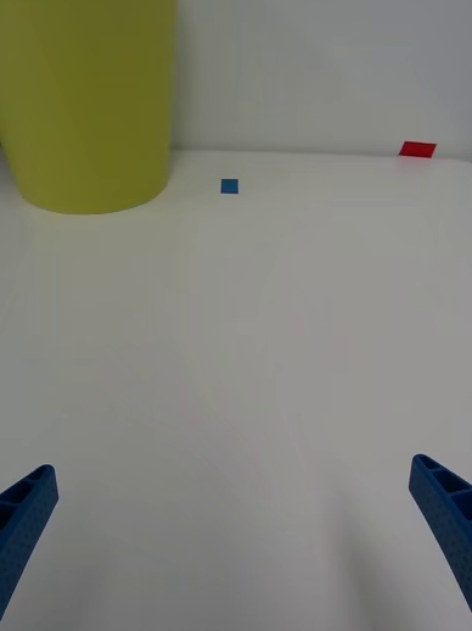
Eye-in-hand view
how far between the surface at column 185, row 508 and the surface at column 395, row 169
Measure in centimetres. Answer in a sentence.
The vector from the surface at column 185, row 508 to the surface at column 395, row 169 has a length of 50.9 cm.
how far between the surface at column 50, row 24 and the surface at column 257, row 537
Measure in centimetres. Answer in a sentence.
The vector from the surface at column 50, row 24 to the surface at column 257, row 537 has a length of 37.3 cm.
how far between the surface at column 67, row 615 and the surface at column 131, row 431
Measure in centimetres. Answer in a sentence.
The vector from the surface at column 67, row 615 to the surface at column 131, row 431 has a length of 9.8 cm.
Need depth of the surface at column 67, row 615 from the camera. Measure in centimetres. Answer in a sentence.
The z-distance from the camera to the surface at column 67, row 615 is 19.4 cm.
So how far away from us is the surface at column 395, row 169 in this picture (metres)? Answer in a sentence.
In this image, the depth of the surface at column 395, row 169 is roughly 0.600 m.
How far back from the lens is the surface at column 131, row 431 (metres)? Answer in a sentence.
The surface at column 131, row 431 sits 0.271 m from the camera.
